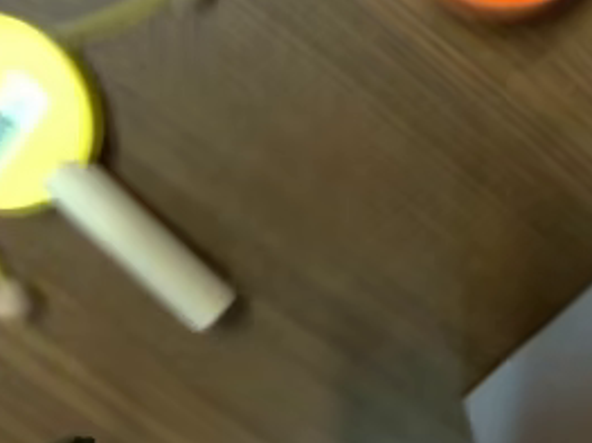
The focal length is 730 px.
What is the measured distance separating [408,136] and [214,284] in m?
0.066

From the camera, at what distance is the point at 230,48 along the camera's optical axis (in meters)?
0.192

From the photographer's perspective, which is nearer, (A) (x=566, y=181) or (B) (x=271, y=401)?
(A) (x=566, y=181)

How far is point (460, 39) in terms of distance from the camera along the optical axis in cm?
18.7

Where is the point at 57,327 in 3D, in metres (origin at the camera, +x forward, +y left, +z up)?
(0.221, 0.069, -0.031)

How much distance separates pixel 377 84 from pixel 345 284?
5.8 centimetres

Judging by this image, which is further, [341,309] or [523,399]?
[341,309]

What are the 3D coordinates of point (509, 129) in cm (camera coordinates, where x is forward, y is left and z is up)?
(19.4, -5.8, 2.5)

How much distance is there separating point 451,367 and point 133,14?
5.25 inches

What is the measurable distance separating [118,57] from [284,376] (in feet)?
0.336

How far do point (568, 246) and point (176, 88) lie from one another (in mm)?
117

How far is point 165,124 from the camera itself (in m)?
0.200

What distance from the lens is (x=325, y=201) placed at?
0.203 m

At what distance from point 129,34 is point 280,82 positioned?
0.040 meters

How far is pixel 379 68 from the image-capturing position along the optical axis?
19.1 cm

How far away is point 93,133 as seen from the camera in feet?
0.637

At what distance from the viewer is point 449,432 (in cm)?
22.4

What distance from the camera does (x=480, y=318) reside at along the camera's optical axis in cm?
21.1

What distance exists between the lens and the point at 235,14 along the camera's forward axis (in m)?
0.189

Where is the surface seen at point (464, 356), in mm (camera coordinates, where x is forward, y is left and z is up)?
(215, -51, -40)

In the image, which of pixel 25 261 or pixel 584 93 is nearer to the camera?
pixel 584 93
